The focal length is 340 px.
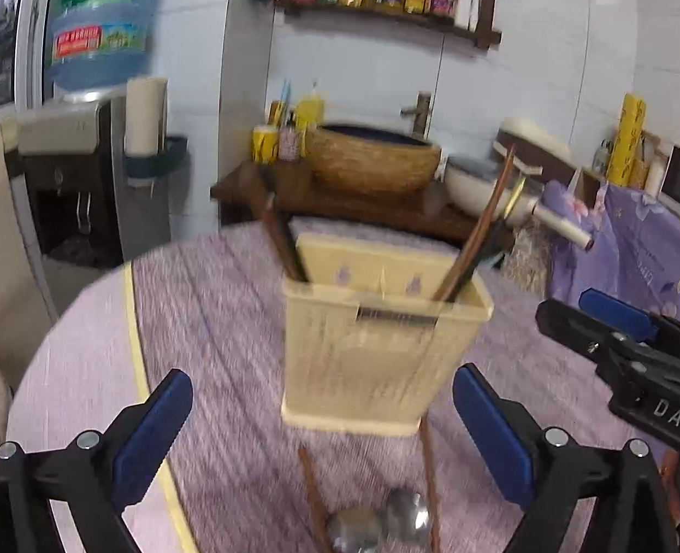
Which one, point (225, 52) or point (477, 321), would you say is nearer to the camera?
point (477, 321)

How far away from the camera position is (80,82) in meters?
0.48

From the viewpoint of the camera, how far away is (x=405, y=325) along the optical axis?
0.21 meters

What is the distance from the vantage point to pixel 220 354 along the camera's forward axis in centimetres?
33.5

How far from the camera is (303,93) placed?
3.404 ft

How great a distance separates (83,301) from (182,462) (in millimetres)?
272

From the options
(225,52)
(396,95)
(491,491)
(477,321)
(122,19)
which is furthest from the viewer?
(396,95)

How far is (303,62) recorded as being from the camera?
979 millimetres

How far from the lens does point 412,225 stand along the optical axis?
77.7cm

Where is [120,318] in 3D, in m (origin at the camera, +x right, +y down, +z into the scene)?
(-0.264, 0.051, 0.341)

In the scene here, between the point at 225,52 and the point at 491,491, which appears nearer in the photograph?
the point at 491,491

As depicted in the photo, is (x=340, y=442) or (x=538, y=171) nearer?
(x=340, y=442)

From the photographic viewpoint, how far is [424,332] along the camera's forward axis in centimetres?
21.4

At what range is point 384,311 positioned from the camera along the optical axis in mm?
205

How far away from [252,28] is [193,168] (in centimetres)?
45.6

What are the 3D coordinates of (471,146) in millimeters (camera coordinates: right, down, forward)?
(485, -469, 1091)

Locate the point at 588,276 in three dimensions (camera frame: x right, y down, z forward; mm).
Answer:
(681, 0, 731)

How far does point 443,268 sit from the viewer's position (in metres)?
0.27

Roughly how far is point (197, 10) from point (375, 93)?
25.63 inches

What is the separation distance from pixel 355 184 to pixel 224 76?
0.44 m

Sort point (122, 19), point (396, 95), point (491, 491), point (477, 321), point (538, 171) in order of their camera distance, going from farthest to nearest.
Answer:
point (396, 95), point (538, 171), point (122, 19), point (491, 491), point (477, 321)

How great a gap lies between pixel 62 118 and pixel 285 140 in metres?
0.68

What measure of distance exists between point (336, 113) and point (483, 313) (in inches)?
41.40
